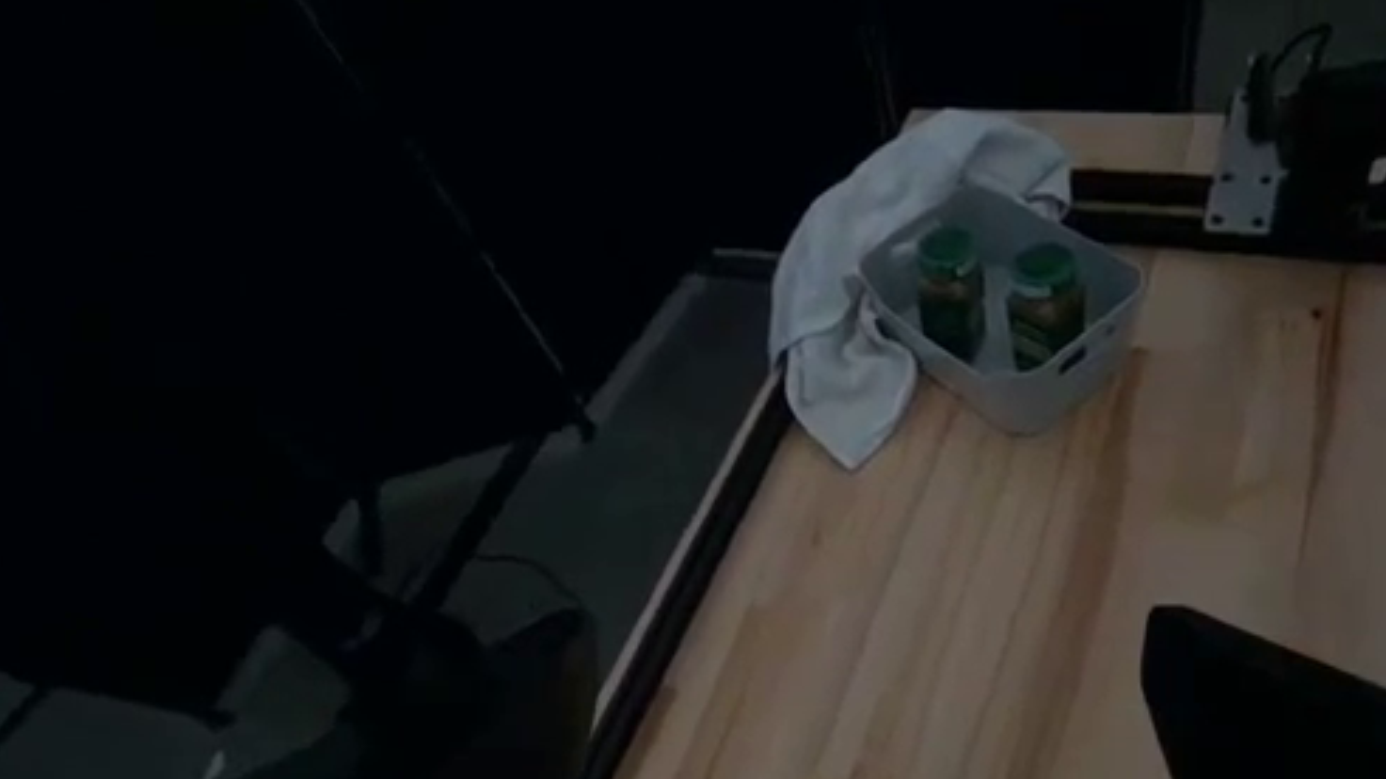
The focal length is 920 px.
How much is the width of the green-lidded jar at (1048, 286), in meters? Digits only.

0.052

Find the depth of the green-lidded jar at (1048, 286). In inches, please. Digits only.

25.5

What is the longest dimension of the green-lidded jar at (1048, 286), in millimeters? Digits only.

85

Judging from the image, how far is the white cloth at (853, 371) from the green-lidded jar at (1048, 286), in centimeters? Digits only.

18.0

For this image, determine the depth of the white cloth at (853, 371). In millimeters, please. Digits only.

763

